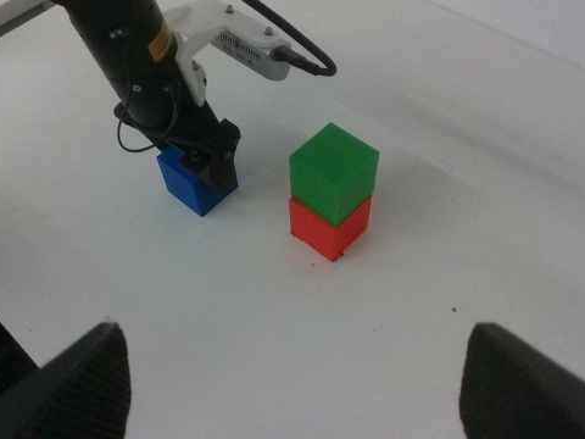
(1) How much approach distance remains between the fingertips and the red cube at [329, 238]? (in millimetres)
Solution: 323 millimetres.
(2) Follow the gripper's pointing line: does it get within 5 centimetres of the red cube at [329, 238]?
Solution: Nope.
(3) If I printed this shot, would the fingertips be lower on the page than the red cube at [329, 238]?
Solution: Yep.
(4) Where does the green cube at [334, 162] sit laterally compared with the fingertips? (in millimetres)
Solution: Right: 43 millimetres.
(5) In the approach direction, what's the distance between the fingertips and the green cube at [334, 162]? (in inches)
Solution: 11.7 inches.
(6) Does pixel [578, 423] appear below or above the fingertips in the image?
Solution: Below.
